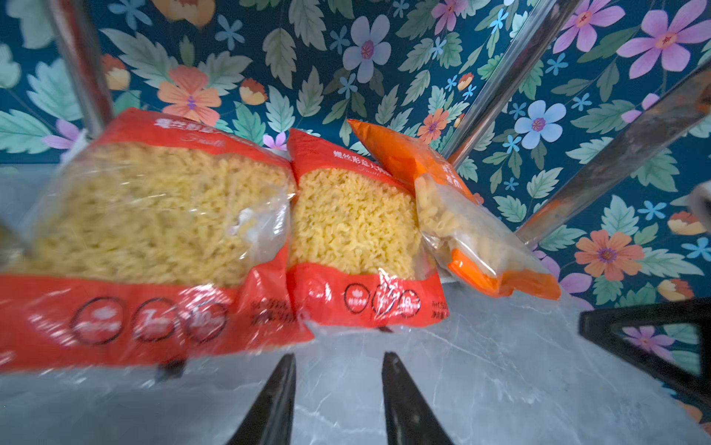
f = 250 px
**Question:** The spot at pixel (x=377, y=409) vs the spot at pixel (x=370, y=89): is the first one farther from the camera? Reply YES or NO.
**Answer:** NO.

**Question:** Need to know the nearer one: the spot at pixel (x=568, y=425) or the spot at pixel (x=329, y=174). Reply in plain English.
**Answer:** The spot at pixel (x=329, y=174) is closest.

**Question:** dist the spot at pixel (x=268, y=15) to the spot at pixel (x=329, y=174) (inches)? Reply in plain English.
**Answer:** roughly 9 in

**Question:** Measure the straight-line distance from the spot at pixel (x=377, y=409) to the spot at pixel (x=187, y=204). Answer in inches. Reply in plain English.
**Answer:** They're about 9 in apart.

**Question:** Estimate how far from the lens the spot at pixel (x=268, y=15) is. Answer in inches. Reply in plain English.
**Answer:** Roughly 12 in.

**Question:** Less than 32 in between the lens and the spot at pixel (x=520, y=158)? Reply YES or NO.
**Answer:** YES.

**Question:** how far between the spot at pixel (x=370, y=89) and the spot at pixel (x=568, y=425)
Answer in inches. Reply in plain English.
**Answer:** I get 21 in.

